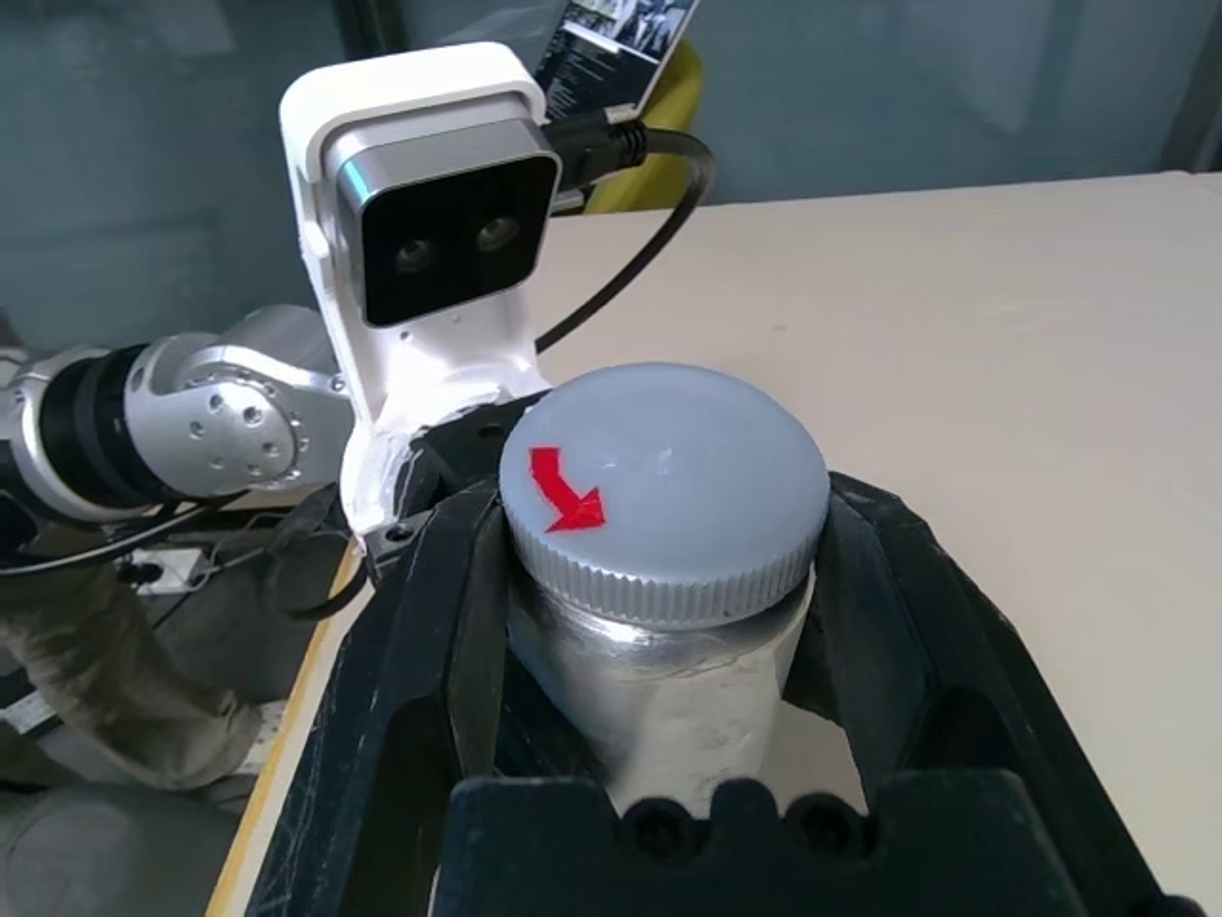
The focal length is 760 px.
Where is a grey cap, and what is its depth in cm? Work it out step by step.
Location: (663, 491)
Edges: (503, 495), (827, 495)
Apparent size = 827 - 503 = 324 px
Real size ≈ 5.0 cm
Distance from the camera = focal length · real size / apparent size = 760 · 5.0 / 324 = 11.7 cm
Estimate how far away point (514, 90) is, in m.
0.15
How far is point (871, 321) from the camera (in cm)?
52.7
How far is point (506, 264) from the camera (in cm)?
17.4
